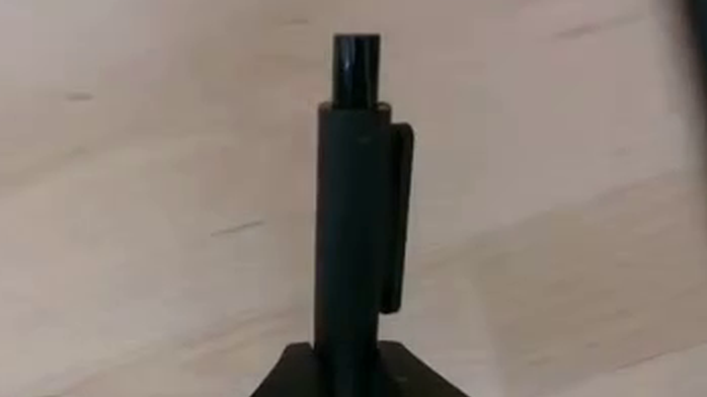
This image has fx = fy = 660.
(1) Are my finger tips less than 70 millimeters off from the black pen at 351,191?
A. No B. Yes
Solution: B. Yes
